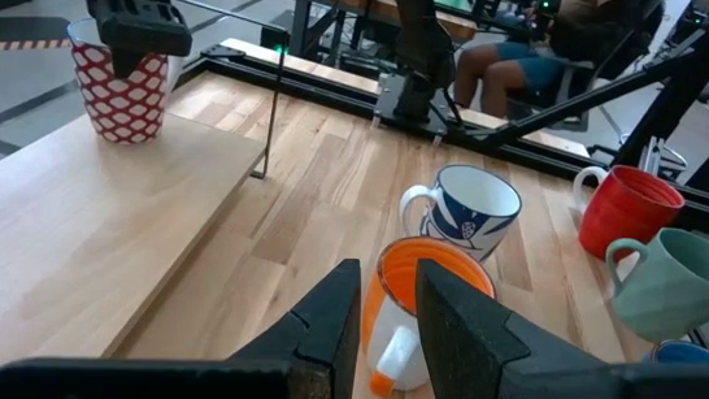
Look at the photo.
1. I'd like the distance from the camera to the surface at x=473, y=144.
~71.3 cm.
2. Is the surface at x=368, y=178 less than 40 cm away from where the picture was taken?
No.
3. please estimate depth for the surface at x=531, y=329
~6.8 cm.
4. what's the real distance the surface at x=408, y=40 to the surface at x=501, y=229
~34.7 cm.
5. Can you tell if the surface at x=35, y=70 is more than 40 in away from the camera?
Yes.
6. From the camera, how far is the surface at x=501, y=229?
~38.9 cm.
